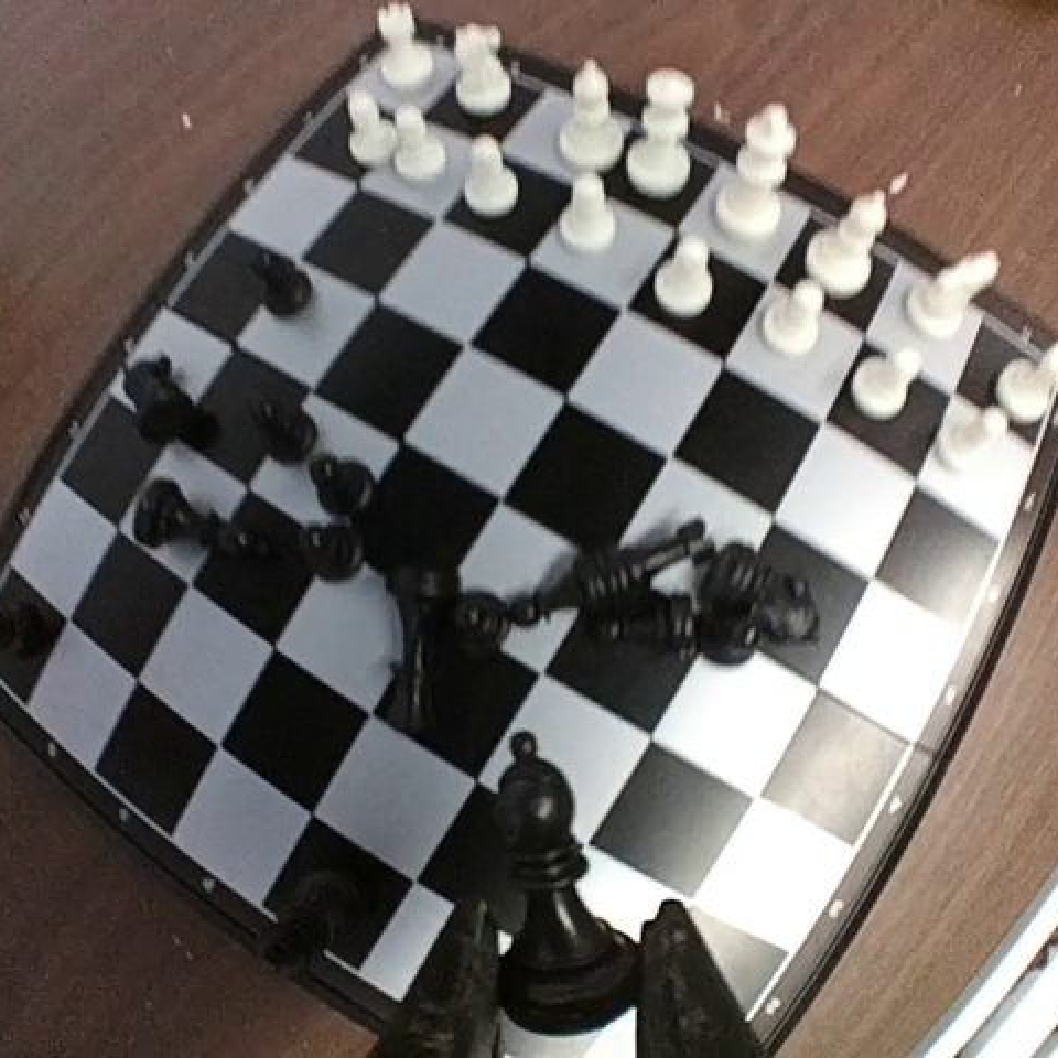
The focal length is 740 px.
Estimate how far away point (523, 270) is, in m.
0.202
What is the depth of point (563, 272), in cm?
20.1
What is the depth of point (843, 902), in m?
0.172
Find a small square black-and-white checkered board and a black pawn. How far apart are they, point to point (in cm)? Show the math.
Small square black-and-white checkered board: at (534, 417), depth ≈ 19.4 cm
Black pawn: at (333, 549), depth ≈ 18.1 cm
Difference across the image ≈ 6.1 cm
Depth difference = 19.4 − 18.1 = 1.3 cm
Total distance = √(difference across the image² + depth difference²) = √(6.1² + 1.3²) = 6.2 cm
